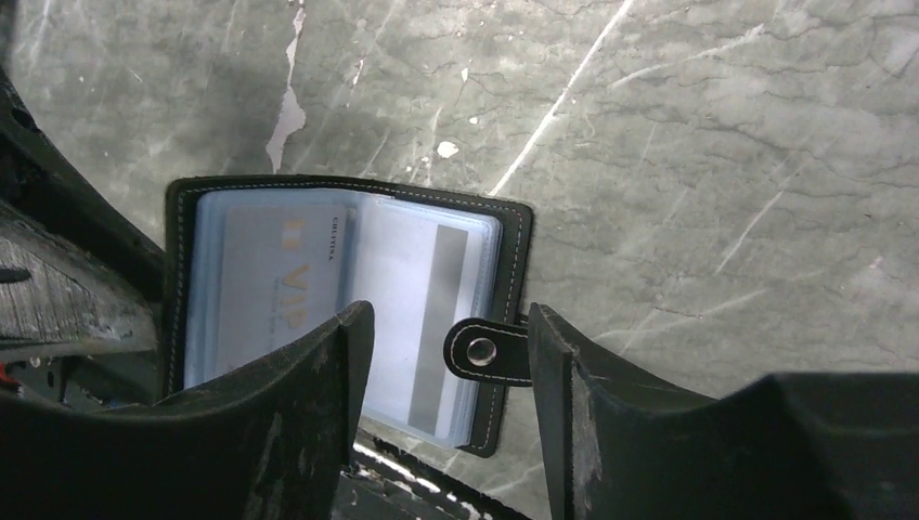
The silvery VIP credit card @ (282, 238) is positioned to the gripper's left.
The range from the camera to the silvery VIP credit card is 167 millimetres.
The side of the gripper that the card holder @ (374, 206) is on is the left.
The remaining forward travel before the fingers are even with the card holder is 59 millimetres.
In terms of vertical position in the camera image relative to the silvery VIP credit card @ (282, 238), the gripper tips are further down.
